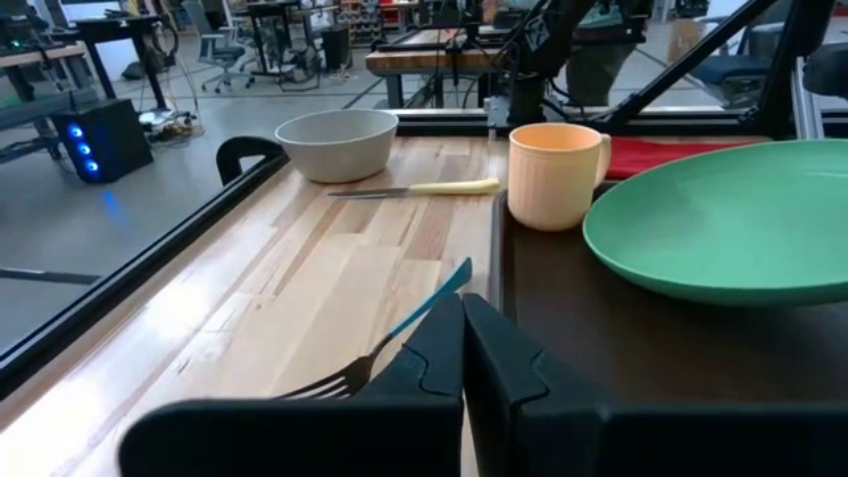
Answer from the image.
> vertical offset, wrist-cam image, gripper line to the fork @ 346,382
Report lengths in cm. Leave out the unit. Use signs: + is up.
-12.3
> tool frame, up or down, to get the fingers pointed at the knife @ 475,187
down
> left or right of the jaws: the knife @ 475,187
right
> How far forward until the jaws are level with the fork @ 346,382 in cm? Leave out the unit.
13.1
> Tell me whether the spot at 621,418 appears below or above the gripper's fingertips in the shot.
below
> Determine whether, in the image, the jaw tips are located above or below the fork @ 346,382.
above
